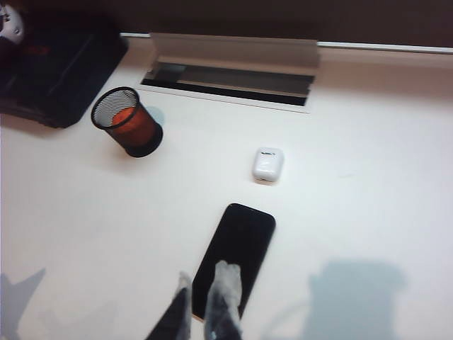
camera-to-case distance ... 503 millimeters
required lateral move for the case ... right
